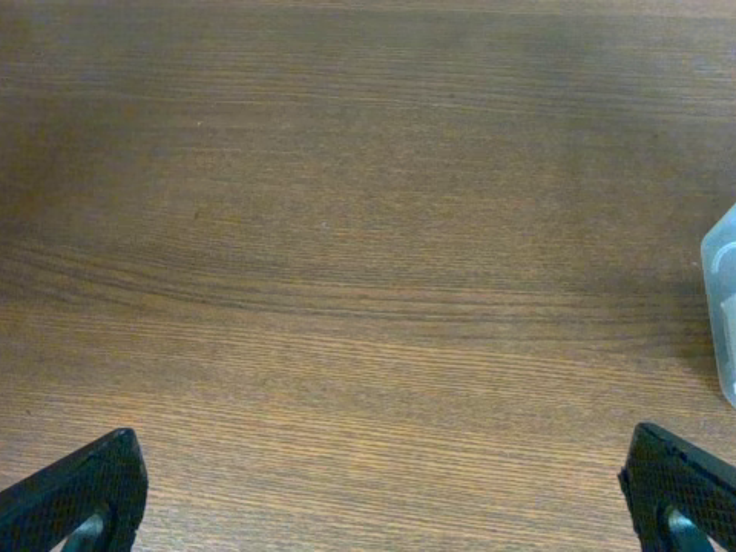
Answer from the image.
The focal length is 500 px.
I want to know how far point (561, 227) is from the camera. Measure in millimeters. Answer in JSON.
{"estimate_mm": 317}
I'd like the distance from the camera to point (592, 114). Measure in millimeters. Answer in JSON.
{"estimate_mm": 354}
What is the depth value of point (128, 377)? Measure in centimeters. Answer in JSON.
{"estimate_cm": 30.6}
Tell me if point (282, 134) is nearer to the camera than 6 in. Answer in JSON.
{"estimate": false}
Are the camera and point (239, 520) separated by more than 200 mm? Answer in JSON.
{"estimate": true}
